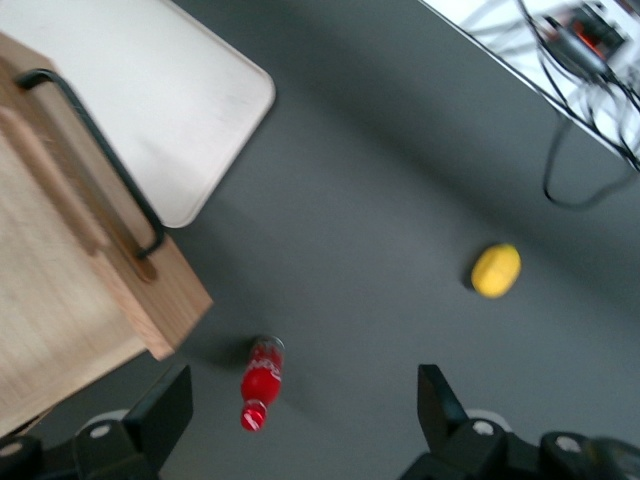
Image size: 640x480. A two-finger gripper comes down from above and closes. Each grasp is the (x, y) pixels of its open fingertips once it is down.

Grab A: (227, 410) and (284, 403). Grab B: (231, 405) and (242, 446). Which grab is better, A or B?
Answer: A

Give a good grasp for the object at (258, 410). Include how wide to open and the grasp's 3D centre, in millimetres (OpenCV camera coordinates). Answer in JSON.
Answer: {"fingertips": [[235, 402], [275, 408]], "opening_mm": 50, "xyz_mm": [-84, 201, 467]}

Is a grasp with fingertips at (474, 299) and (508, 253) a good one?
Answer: No

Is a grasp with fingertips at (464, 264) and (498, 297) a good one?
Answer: Yes

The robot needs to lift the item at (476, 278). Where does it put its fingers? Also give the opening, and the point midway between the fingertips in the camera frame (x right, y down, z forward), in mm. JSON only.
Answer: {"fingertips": [[471, 252], [520, 272]], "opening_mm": 88, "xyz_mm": [269, 34, 602]}

